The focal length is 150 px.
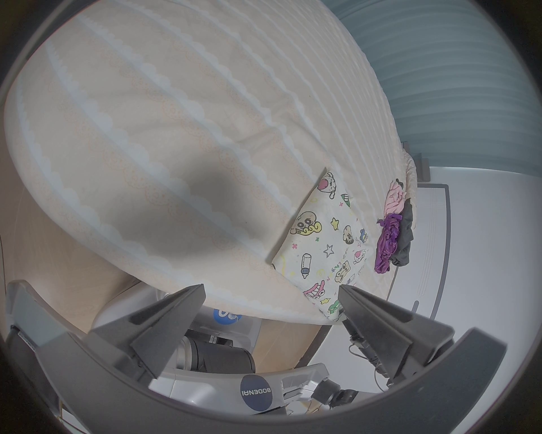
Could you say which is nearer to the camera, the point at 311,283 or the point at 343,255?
the point at 311,283

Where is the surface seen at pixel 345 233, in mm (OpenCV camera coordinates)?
(136, 29, 246)

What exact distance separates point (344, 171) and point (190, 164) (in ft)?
1.032

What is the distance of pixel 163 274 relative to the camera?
13.0 cm

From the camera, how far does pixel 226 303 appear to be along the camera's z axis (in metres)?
0.180

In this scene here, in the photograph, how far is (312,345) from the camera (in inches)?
42.70

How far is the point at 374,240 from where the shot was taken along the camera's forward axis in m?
0.494

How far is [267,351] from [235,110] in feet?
4.151

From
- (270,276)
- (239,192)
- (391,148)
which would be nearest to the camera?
(239,192)

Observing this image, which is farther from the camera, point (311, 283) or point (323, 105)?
point (323, 105)

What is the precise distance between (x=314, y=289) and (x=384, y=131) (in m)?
0.824

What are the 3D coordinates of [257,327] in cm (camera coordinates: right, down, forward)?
(-4.7, 38.4, 43.4)

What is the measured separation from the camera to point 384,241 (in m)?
0.531

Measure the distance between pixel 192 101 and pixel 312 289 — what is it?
30.7cm

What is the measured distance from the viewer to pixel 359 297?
0.227 ft

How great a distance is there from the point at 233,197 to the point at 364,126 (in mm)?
520

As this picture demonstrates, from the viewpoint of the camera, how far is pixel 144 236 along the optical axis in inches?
4.56

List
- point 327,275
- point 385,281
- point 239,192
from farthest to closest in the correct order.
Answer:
point 385,281, point 327,275, point 239,192

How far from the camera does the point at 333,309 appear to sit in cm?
27.7

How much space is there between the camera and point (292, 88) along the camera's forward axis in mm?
207

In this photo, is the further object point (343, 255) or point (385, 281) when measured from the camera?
point (385, 281)

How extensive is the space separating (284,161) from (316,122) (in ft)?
0.418

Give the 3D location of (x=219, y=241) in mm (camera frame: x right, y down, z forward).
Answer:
(-59, 28, 163)
